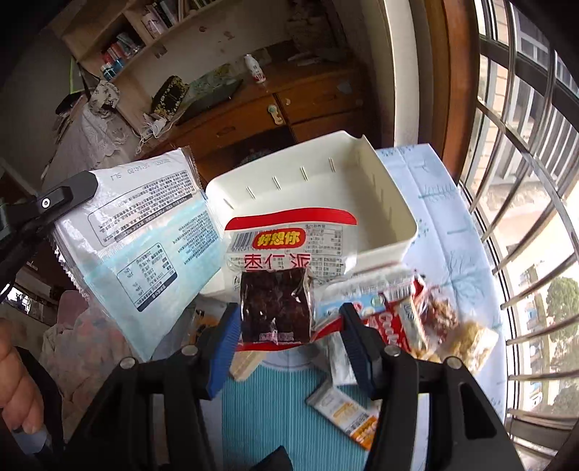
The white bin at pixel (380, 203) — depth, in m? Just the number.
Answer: 0.357
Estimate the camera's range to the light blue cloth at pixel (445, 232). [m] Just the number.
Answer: 0.301
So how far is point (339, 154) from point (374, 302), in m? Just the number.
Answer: 0.292
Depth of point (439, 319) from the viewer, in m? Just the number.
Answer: 0.228
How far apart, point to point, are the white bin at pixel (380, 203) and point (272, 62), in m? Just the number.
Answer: 1.087
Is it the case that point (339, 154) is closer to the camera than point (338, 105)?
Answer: yes
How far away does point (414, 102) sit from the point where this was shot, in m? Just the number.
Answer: 0.470
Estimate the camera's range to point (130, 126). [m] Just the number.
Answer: 0.904
